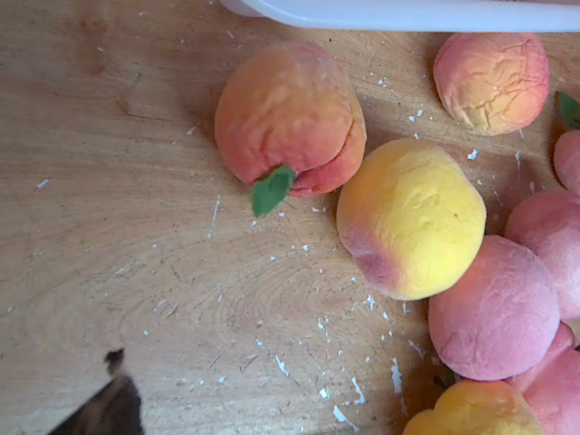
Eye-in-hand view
Estimate depth: pixel column 276, row 104.
=> 183 mm
Can you tell me which is farther away, pixel column 326, row 112 or pixel column 92, row 292?
=> Pixel column 92, row 292
Can you measure pixel column 492, row 98 to pixel column 92, row 292?
=> 232 mm
Pixel column 332, row 88 nearer to the lens than pixel column 480, row 384?
=> Yes
Pixel column 276, row 104 is how far from pixel column 161, row 339?
=> 119 mm
I'm checking: pixel column 492, row 98 further than 200 mm from the camera?
=> Yes
Give me the range from the camera to pixel column 161, row 339.
=> 229 mm
How far is pixel column 332, row 88 located from pixel column 480, row 384?
=> 178 mm
